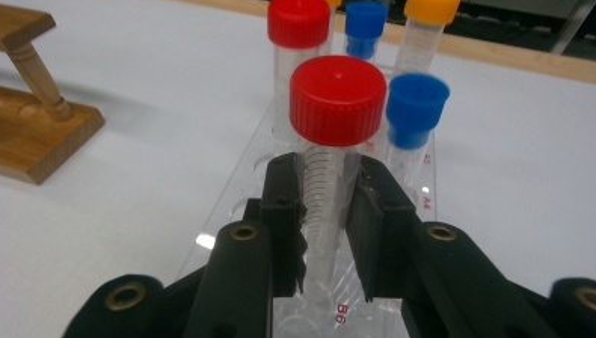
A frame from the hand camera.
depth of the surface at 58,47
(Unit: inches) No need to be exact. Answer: About 13in from the camera.
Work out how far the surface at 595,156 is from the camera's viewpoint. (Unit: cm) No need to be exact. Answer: Maybe 25cm.
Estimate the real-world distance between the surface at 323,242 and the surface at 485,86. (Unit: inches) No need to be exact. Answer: Around 11in, point to point.
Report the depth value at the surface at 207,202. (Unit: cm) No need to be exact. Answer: 21cm from the camera.
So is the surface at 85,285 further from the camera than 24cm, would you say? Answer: No.
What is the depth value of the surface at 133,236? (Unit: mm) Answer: Roughly 187mm.
